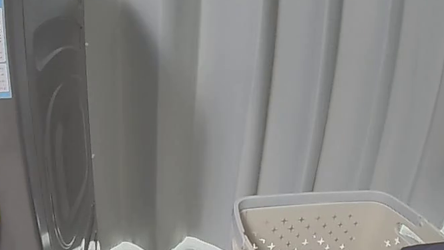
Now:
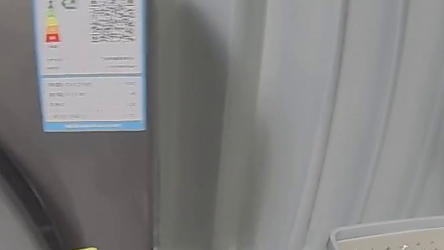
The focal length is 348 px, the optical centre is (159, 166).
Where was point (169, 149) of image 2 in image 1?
[113, 136]
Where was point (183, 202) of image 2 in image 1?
[131, 183]
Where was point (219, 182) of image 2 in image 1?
[158, 163]
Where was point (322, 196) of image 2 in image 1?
[263, 179]
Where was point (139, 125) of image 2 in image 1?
[7, 94]
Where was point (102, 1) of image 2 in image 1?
out of view
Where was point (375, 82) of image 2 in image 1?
[304, 72]
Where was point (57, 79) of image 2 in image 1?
out of view
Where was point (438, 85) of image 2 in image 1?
[372, 74]
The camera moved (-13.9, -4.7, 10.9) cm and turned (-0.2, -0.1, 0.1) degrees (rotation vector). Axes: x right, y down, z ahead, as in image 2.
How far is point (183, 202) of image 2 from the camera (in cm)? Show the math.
Match in image 1: (131, 183)
Lens distortion: small
Without the rotation = (131, 183) rotated by (0.2, 0.1, -0.1) degrees = (132, 182)
Disparity in x = 132 - 183 = -51 px
Pixels from centre = 132 - 159 = -27 px
Depth = (focal length * move right - pixels from centre * move ahead) / disparity = (348 * (-13.9) - (-27) * 10.9) / (-51) = (-4837.2 - (-294.3)) / (-51) = -4542.9 / (-51) = 89.1 cm
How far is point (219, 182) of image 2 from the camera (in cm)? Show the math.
Match in image 1: (158, 163)
Lens distortion: small
Without the rotation = (158, 163) rotated by (0.2, 0.1, -0.1) degrees = (159, 162)
Disparity in x = 159 - 219 = -60 px
Pixels from centre = 159 - 159 = 0 px
Depth = (focal length * move right - pixels from centre * move ahead) / disparity = (348 * (-13.9) - 0 * 10.9) / (-60) = (-4837.2 - 0) / (-60) = -4837.2 / (-60) = 80.6 cm
